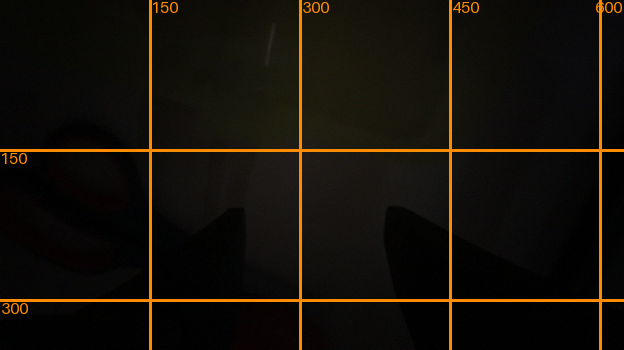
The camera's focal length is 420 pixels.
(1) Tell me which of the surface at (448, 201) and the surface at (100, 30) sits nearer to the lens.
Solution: surface at (100, 30)
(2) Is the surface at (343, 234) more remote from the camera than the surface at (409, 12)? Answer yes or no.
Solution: Yes.
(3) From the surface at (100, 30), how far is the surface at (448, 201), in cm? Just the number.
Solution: 21.0
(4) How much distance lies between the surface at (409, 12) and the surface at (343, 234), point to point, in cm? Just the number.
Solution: 12.7
